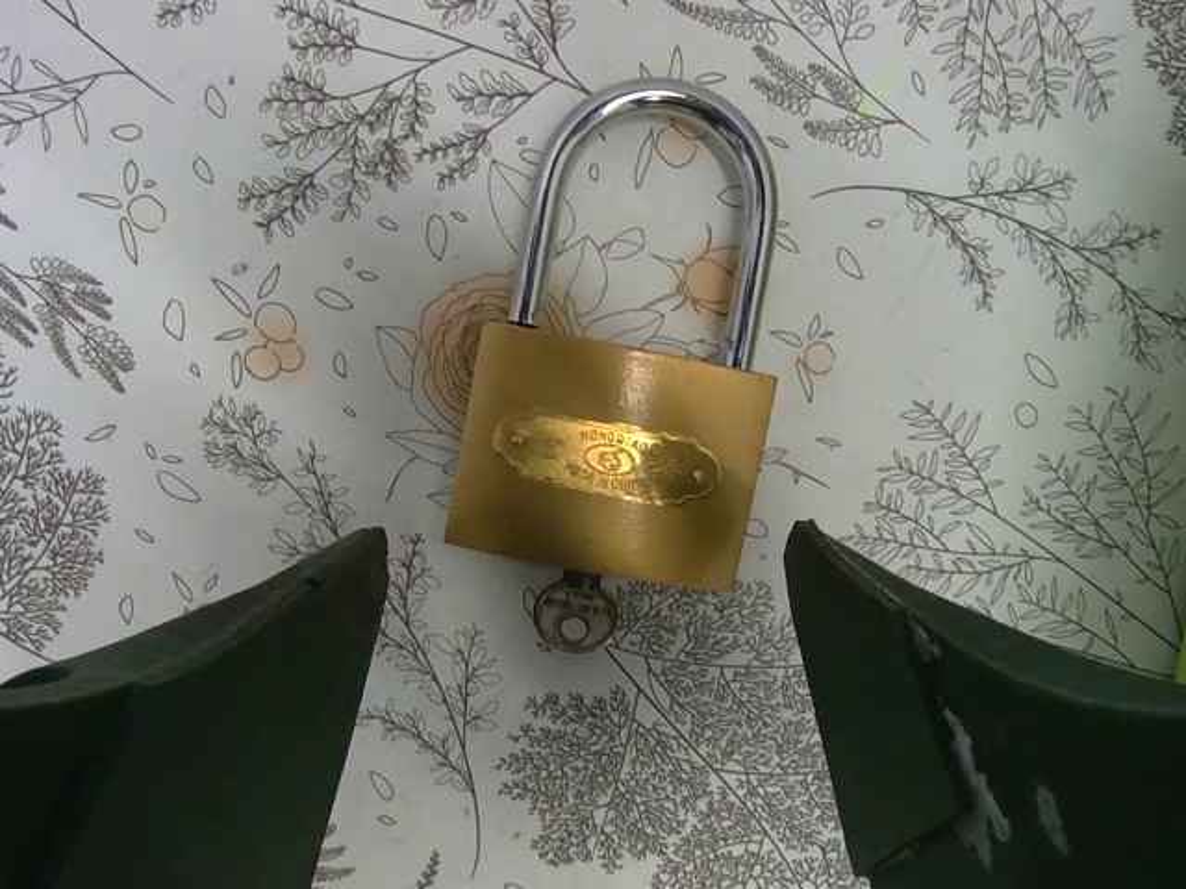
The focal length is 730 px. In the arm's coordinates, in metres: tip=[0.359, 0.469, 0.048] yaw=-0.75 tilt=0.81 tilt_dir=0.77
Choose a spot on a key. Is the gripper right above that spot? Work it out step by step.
Key: at (571, 613)
Spot straight below the gripper: (585, 539)
Offset right in the image: about -0.004 m
Offset up in the image: about -0.020 m
Image right, in the arm's axes = (cos(yaw), sin(yaw)) = (cos(-0.75), sin(-0.75)) = (0.732, -0.682)
Image up, in the arm's axes = (-sin(yaw), cos(yaw)) = (0.682, 0.732)
Move = offset right * image right + offset up * image up = -0.004 * (0.732, -0.682) + (-0.020) * (0.682, 0.732) = (-0.017, -0.012) m
Goal = tip + move = (0.359, 0.469) + (-0.017, -0.012) = (0.342, 0.457) m
Length of the move = sqrt((-0.017)^2 + (-0.012)^2) = 0.021 m
Lined up (within 0.02 m)? 0.021 >= 0.02, so no
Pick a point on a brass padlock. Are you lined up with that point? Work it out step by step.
Brass padlock: at (616, 465)
Spot straight below the gripper: (585, 539)
Offset right in the image: about 0.006 m
Offset up in the image: about 0.015 m
Image right, in the arm's axes = (cos(yaw), sin(yaw)) = (cos(-0.75), sin(-0.75)) = (0.732, -0.682)
Image up, in the arm's axes = (-sin(yaw), cos(yaw)) = (0.682, 0.732)
Move = offset right * image right + offset up * image up = 0.006 * (0.732, -0.682) + 0.015 * (0.682, 0.732) = (0.015, 0.007) m
Goal = tip + move = (0.359, 0.469) + (0.015, 0.007) = (0.374, 0.476) m
Length of the move = sqrt(0.015^2 + 0.007^2) = 0.017 m
Lined up (within 0.02 m)? 0.017 < 0.02, so yes
